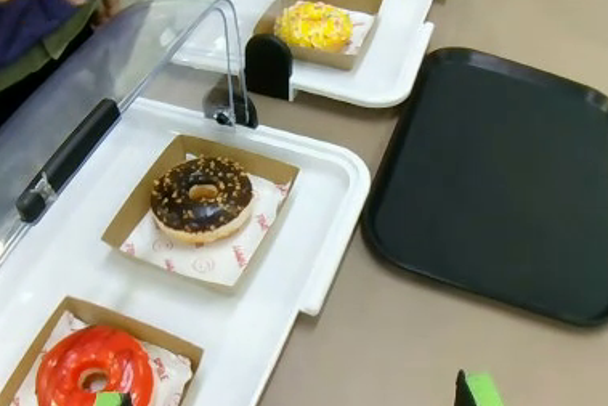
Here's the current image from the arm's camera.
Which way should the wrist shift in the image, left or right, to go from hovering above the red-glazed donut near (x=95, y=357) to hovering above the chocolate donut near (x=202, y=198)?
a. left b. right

b

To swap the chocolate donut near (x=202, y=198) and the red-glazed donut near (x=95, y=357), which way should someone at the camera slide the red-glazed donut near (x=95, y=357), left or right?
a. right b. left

a

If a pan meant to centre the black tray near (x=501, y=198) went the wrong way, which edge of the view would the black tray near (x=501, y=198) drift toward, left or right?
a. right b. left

a

